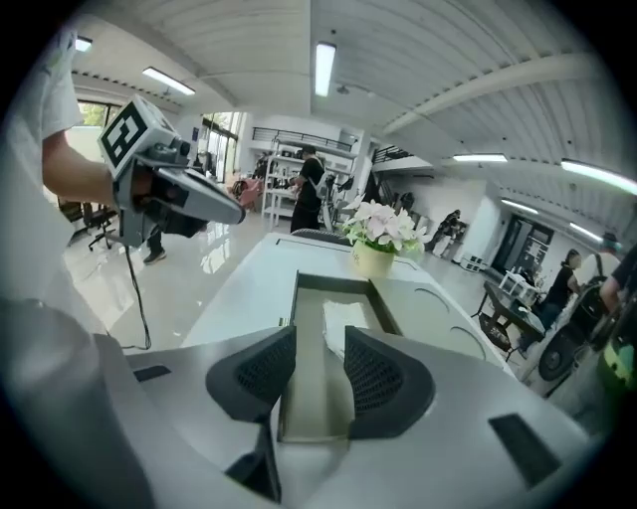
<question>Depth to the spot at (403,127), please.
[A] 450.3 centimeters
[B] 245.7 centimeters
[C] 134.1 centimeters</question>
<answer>[B] 245.7 centimeters</answer>
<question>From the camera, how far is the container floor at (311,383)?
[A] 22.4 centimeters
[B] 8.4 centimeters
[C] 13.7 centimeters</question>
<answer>[C] 13.7 centimeters</answer>
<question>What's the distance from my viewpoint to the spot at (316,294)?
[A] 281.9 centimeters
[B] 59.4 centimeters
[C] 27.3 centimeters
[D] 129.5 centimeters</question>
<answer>[C] 27.3 centimeters</answer>
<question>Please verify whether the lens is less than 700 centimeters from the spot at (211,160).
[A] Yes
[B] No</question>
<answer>[A] Yes</answer>
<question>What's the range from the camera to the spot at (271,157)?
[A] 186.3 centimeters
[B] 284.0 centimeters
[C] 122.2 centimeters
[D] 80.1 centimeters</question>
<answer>[B] 284.0 centimeters</answer>
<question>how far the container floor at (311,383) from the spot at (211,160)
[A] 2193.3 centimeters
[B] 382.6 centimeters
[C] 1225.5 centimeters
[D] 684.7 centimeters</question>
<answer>[D] 684.7 centimeters</answer>
